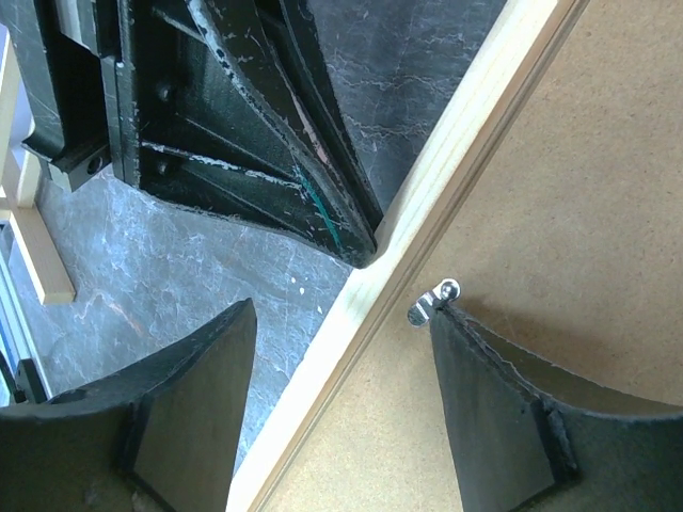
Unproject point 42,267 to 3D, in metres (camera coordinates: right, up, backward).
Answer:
(-0.260, -0.010, -0.402)

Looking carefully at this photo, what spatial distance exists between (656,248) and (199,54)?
0.415ft

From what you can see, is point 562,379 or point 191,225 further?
point 191,225

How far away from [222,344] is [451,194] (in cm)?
8.3

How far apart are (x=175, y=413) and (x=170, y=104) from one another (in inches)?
3.51

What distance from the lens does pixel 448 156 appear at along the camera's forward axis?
0.462ft

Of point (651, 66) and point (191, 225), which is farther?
point (191, 225)

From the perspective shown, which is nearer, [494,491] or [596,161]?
[494,491]

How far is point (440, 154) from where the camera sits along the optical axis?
0.468ft

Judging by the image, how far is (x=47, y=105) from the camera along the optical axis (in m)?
0.118

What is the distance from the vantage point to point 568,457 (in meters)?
0.057

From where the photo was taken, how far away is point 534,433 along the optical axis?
0.223 ft

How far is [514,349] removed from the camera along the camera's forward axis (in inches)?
3.87

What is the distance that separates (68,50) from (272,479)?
0.601ft

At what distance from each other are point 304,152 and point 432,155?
0.043 metres

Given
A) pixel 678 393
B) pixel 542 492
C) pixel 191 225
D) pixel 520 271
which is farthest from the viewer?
pixel 191 225

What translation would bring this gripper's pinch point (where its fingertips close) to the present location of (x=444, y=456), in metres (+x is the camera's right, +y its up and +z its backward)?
(0.034, -0.050, -0.003)

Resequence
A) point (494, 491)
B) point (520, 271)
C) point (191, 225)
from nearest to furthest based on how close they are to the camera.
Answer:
1. point (494, 491)
2. point (520, 271)
3. point (191, 225)

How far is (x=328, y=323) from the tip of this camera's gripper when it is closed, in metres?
0.030

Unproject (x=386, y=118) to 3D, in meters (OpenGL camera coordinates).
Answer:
(0.018, 0.053, -0.179)

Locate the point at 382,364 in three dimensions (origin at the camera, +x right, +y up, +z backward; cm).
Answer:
(1.5, -4.0, -17.0)

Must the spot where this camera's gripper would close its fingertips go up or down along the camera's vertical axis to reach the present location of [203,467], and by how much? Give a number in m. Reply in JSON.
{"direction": "down", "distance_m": 0.027}

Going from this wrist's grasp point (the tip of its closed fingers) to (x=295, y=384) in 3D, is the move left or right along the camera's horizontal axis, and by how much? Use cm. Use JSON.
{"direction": "left", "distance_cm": 2.0}

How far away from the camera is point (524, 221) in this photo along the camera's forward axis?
0.442 feet

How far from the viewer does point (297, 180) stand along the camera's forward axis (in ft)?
0.456

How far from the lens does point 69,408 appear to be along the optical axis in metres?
0.065

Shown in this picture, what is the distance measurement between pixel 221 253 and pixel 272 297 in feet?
0.158
